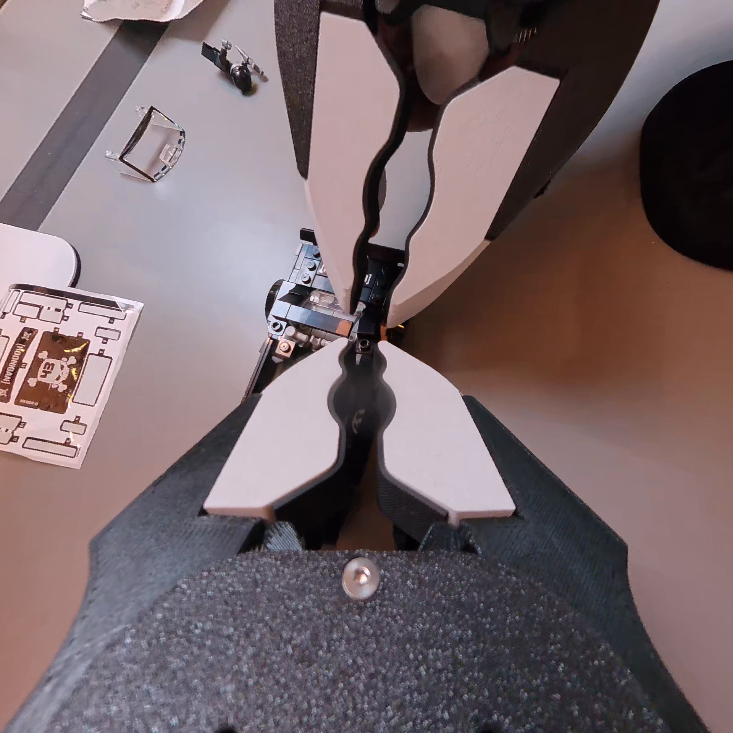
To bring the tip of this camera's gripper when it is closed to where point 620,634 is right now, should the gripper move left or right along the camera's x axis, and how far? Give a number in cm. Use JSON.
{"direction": "right", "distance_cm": 4.0}

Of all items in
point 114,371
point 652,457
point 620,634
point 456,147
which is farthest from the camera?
point 114,371

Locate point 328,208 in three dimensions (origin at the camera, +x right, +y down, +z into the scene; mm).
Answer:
(-14, -57, 112)

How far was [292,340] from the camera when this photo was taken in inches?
5.97

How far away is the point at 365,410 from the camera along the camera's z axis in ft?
0.495

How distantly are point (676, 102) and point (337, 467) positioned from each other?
275 millimetres

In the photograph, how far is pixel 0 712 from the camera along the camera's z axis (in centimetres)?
15.9

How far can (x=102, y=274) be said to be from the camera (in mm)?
215

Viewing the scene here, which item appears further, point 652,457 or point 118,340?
point 118,340

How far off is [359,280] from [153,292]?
0.162m

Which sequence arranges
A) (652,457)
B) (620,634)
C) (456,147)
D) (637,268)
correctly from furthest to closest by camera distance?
1. (637,268)
2. (652,457)
3. (456,147)
4. (620,634)

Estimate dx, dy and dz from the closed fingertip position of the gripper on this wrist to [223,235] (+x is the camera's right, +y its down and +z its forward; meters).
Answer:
(-0.097, -0.081, 0.067)

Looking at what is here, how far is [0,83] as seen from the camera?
0.272m

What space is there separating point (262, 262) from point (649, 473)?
245mm

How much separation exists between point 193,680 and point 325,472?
3.7cm

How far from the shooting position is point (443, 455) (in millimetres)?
75

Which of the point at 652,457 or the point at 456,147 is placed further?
the point at 652,457

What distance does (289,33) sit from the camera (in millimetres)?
87

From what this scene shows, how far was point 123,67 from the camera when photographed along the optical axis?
259mm

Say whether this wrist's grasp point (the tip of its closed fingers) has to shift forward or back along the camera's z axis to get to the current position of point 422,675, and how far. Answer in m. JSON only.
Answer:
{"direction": "back", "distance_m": 0.104}

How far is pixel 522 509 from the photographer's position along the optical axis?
64 millimetres

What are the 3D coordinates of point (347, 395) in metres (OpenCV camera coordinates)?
(-0.009, 0.014, 0.147)

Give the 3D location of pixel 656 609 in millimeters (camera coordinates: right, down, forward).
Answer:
(130, 109, 138)

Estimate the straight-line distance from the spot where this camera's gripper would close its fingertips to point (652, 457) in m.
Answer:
0.152

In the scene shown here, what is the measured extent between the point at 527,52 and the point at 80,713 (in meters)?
0.148

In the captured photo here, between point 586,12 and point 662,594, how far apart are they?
0.214m

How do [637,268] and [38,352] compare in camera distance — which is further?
[38,352]
